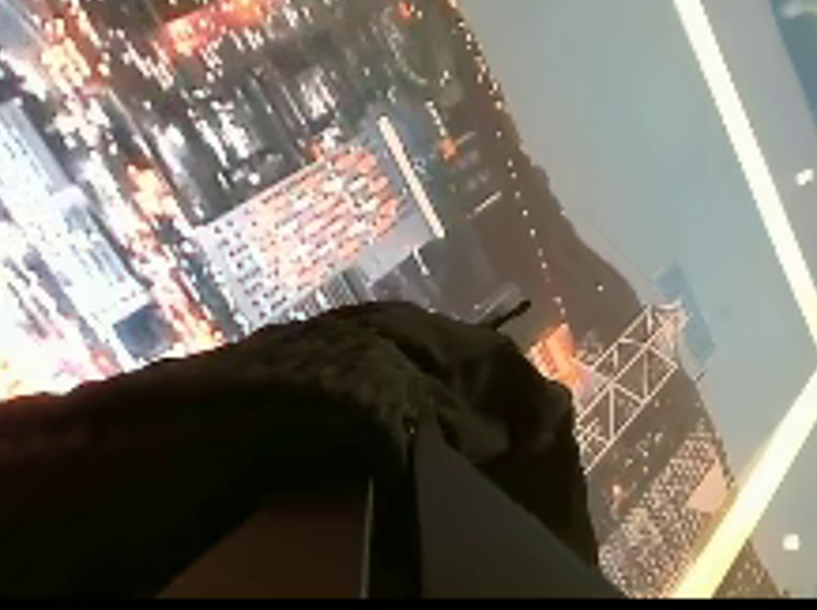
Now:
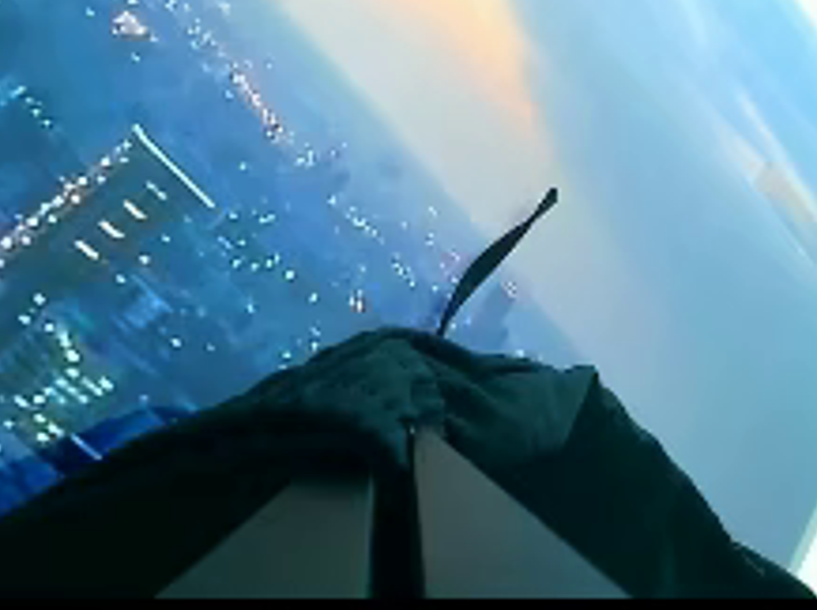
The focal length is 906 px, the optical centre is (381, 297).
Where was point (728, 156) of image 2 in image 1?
[689, 272]
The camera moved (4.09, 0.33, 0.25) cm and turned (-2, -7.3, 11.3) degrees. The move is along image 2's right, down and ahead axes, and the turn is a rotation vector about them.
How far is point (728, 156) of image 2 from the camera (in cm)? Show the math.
Same point in image 1: (689, 272)
Lens distortion: small
Without the rotation = (689, 272) rotated by (2, 7.3, -11.3) degrees = (810, 163)
Parallax in x = 810 - 728 = 82 px
Pixels from centre = 810 - 381 = 429 px
Depth = (focal length · move right - pixels from centre · move ahead) / parallax = (906 · 4.09 - 429 · 0.25) / 82 = (3705.54 - 107.25) / 82 = 3598.29 / 82 = 43.9 cm
